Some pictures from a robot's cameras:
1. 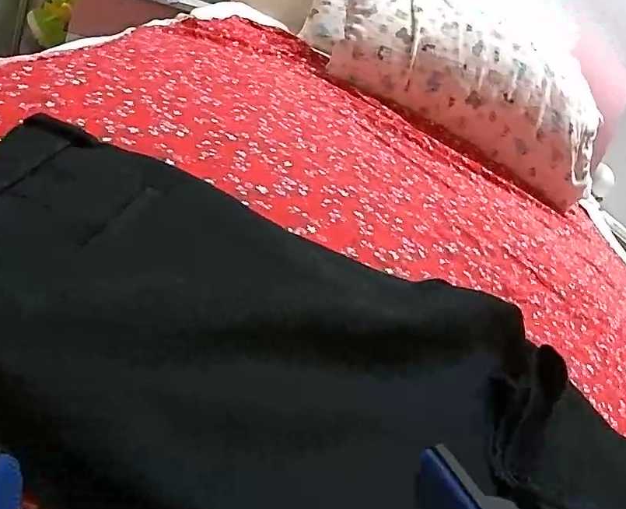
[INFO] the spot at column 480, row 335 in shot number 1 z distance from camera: 31 centimeters.
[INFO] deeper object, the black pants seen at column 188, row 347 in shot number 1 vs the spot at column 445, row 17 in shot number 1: The spot at column 445, row 17 in shot number 1.
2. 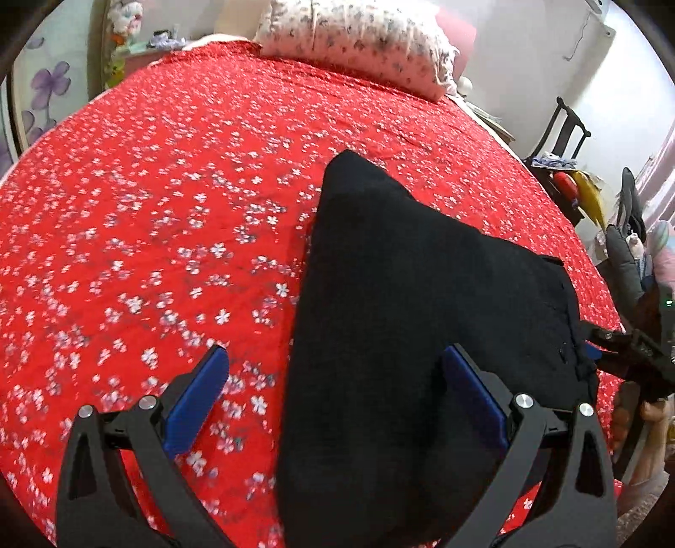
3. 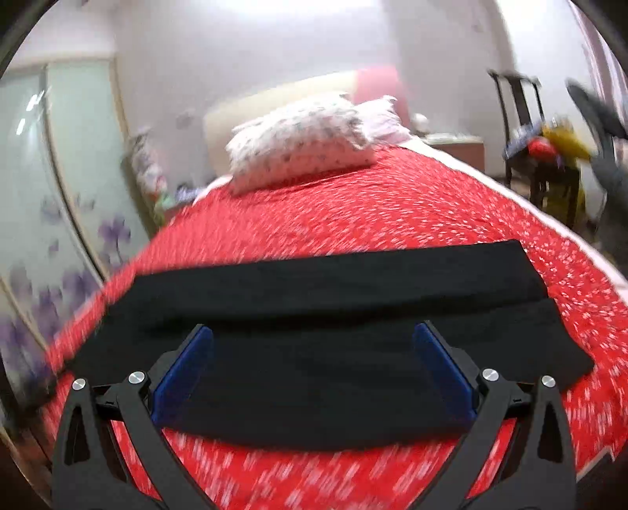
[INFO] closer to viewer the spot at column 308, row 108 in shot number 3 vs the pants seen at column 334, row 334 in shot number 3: The pants seen at column 334, row 334 in shot number 3.
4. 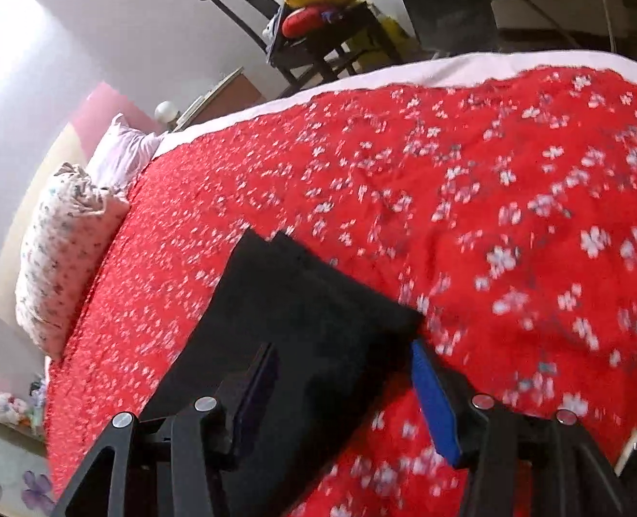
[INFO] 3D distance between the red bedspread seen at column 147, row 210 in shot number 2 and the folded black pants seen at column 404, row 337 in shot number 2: 22 centimeters.
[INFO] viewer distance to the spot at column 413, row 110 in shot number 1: 102 centimeters.
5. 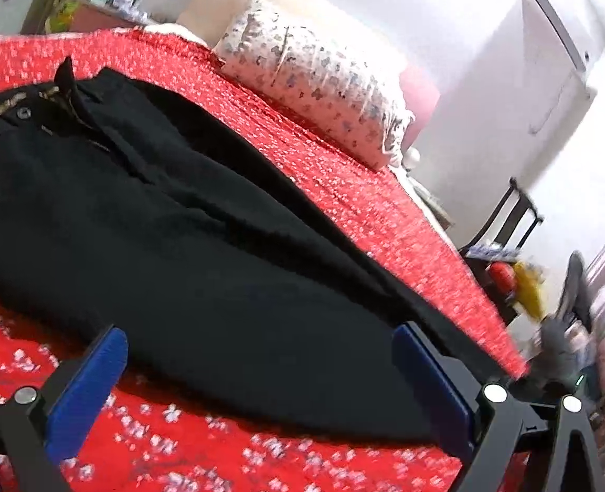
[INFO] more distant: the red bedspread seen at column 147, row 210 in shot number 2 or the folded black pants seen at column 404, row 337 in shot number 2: The red bedspread.
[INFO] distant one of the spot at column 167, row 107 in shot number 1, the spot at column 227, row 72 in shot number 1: The spot at column 227, row 72 in shot number 1.
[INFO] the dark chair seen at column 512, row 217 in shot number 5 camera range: 178 centimeters.
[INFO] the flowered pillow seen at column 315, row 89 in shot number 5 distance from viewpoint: 98 centimeters.
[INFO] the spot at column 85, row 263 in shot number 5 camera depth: 15 centimeters.
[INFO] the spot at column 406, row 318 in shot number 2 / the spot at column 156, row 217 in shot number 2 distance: 20 centimeters.
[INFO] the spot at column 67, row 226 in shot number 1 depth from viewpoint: 21 centimeters.
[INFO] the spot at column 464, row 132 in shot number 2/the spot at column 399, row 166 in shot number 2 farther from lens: The spot at column 464, row 132 in shot number 2.
